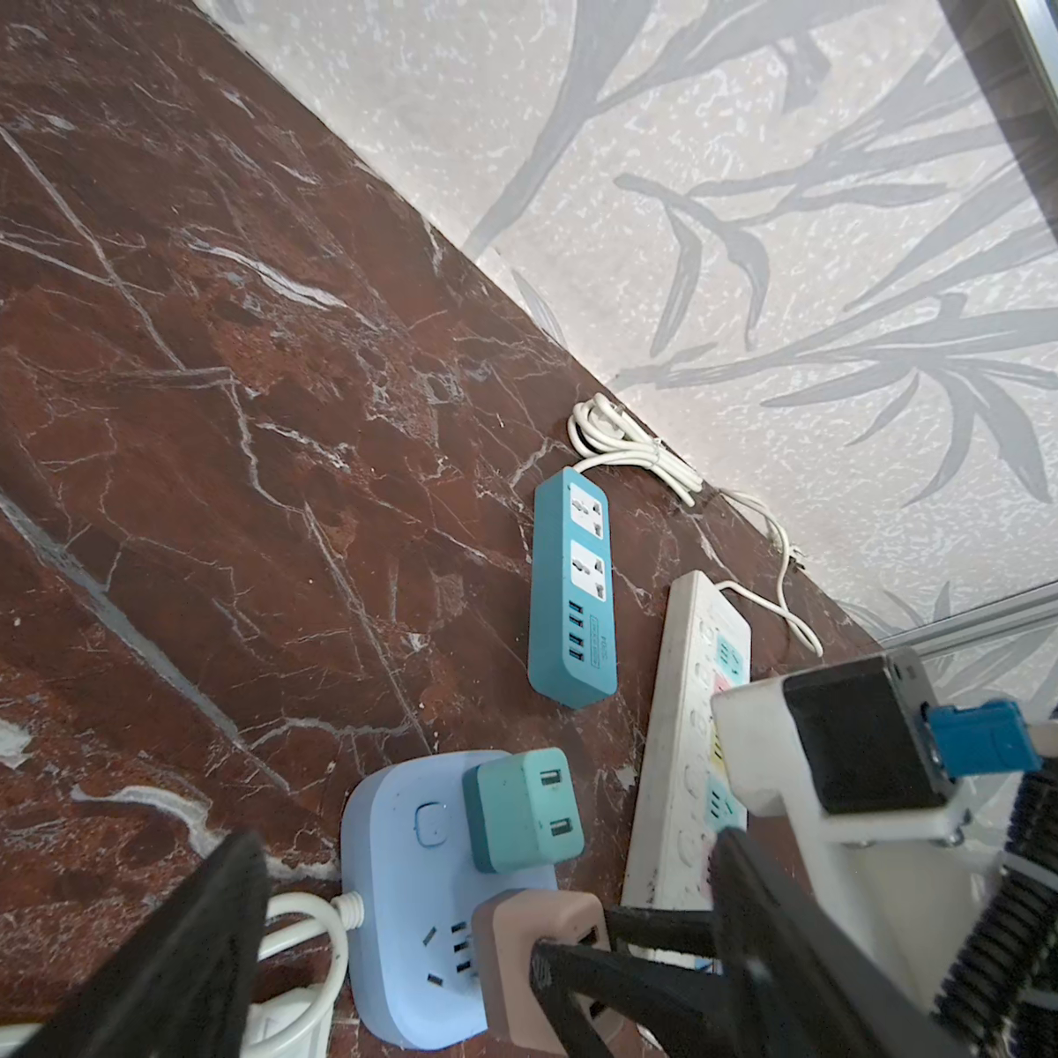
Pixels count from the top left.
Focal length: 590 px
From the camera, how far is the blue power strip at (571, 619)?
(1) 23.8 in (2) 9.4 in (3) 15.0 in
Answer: (3) 15.0 in
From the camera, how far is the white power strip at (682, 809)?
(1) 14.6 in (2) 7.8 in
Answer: (1) 14.6 in
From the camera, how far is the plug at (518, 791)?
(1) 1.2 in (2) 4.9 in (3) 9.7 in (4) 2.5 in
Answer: (3) 9.7 in
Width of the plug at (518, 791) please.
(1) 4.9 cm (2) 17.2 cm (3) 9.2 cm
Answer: (1) 4.9 cm
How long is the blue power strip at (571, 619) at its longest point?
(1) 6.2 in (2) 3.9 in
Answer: (1) 6.2 in
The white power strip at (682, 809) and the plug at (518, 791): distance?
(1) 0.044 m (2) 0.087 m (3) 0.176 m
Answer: (3) 0.176 m
